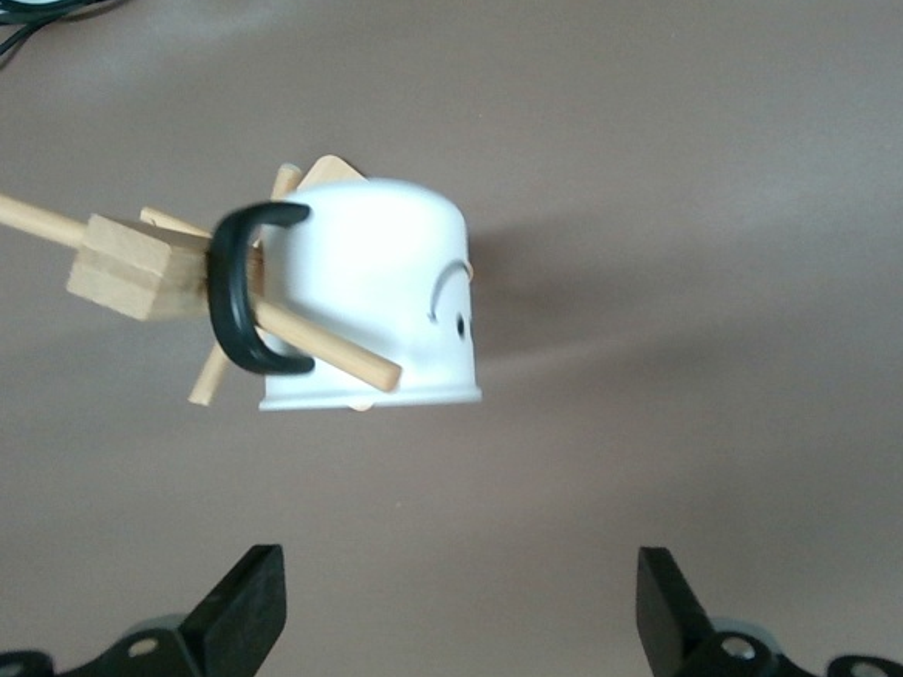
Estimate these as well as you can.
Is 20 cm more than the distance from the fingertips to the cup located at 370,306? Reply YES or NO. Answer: YES.
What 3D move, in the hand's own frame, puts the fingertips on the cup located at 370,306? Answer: 4.0 cm left, 7.4 cm up and 7.3 cm forward.
